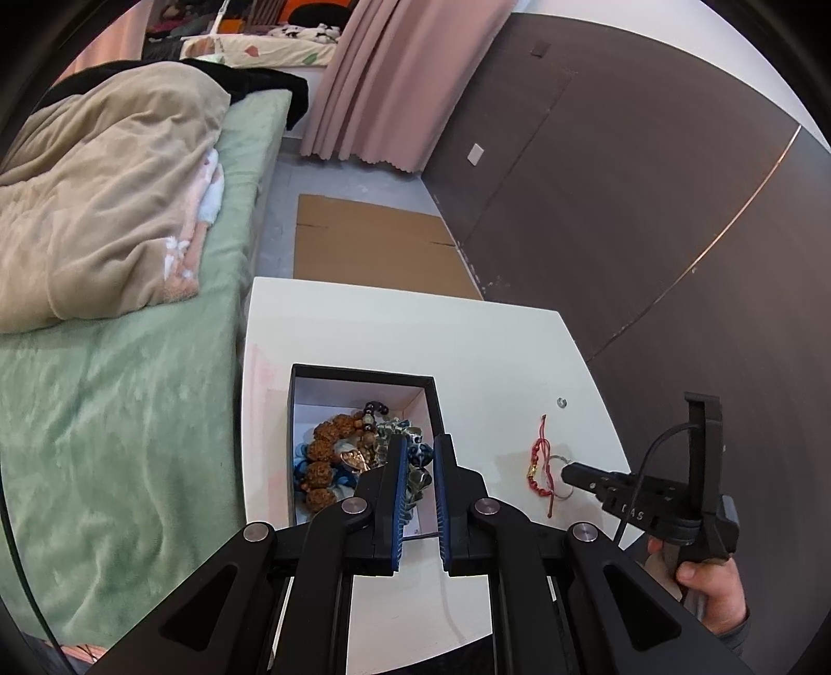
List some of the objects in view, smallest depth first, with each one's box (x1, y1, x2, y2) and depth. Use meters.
- black open box: [287, 364, 444, 538]; 0.230 m
- red string bracelet: [527, 415, 554, 519]; 0.324 m
- brown cardboard sheet: [294, 195, 481, 299]; 1.080 m

